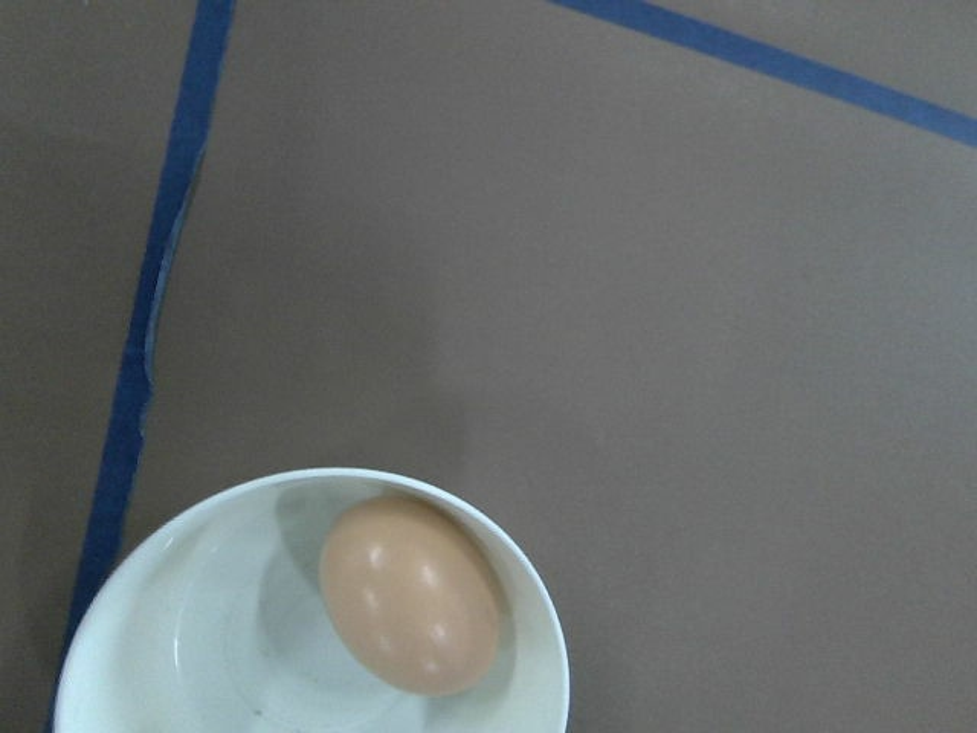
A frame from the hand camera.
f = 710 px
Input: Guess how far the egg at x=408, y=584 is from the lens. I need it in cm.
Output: 18.1 centimetres.
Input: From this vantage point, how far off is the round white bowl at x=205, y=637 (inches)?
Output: 7.9 inches.
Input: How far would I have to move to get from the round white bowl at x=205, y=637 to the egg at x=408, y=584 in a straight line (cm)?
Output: 6.7 centimetres.
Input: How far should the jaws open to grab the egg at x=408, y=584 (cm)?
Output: 4.2 centimetres.
